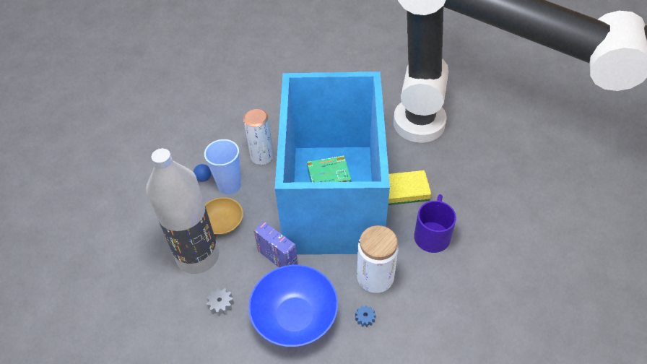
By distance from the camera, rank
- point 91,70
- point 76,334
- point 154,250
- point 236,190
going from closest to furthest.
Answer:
point 76,334
point 154,250
point 236,190
point 91,70

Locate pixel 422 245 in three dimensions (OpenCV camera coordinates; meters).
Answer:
(0.200, 0.127, 1.185)

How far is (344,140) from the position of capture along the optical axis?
134.9 cm

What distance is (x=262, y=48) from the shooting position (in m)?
1.602

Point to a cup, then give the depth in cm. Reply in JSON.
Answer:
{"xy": [227, 171], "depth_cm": 122.2}

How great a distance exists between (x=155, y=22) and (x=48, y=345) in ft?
3.166

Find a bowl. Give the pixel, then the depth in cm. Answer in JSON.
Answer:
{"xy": [224, 214], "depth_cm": 125.6}

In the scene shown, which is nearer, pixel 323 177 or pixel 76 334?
pixel 76 334

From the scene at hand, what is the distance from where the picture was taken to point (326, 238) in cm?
114.8

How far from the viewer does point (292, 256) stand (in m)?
1.135

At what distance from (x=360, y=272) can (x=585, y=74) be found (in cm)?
85.2

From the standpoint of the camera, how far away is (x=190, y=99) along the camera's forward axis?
1485 mm

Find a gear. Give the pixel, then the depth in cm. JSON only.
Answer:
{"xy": [366, 319], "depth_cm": 109.0}

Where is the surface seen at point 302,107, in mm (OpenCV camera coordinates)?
(-46, -161, 1266)

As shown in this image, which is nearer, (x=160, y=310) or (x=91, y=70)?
(x=160, y=310)

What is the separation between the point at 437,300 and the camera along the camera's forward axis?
112.5 centimetres

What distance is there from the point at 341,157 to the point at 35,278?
679 mm

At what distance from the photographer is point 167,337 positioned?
109.2 centimetres

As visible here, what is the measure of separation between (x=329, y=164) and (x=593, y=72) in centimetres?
55.6

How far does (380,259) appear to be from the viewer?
1039 millimetres
